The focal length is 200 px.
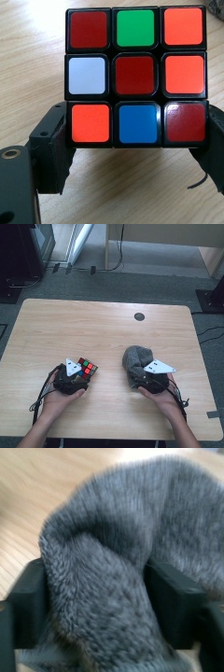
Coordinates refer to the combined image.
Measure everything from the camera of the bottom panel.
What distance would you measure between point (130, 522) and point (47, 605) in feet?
0.171

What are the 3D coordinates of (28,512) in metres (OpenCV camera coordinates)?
(-0.097, -0.055, 0.224)

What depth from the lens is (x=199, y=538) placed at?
12.2cm

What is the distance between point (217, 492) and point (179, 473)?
0.077 feet

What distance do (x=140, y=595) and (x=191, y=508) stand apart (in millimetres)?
62

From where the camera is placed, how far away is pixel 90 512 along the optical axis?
9.0cm

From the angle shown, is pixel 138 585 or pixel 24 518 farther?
pixel 24 518

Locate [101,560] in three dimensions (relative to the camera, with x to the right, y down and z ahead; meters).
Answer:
(-0.005, 0.000, 0.088)

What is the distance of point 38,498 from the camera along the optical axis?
0.242 metres

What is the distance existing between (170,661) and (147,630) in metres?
0.015

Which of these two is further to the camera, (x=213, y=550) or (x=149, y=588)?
(x=213, y=550)

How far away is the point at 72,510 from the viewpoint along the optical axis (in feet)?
0.295

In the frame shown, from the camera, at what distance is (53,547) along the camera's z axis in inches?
3.50

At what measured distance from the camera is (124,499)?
9.6 cm

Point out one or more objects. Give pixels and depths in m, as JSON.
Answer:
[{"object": "grey fuzzy cloth", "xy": [158, 541], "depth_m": 0.119}]

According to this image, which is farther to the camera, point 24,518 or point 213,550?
point 24,518

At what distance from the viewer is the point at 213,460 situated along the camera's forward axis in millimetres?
363

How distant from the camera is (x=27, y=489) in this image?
0.252 meters
